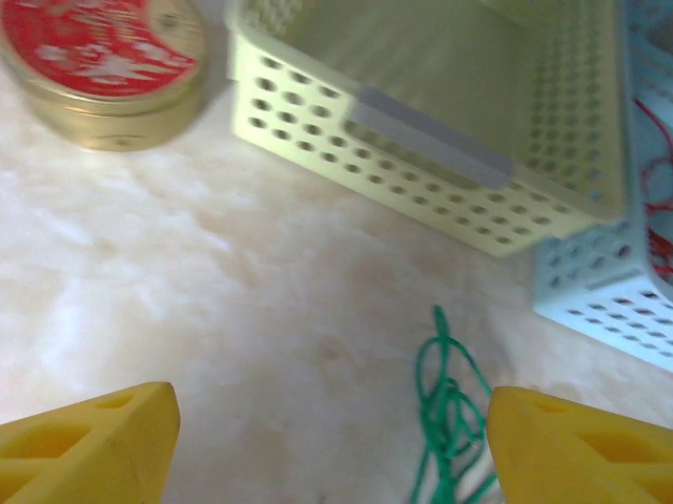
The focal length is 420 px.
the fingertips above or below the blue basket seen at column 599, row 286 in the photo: below
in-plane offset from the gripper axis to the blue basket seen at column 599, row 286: right: 14 cm; down: 4 cm
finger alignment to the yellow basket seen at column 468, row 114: right: 10 cm; up: 3 cm
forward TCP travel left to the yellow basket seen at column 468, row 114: 26 cm
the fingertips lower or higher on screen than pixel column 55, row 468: higher
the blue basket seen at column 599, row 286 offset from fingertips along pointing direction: 12 cm
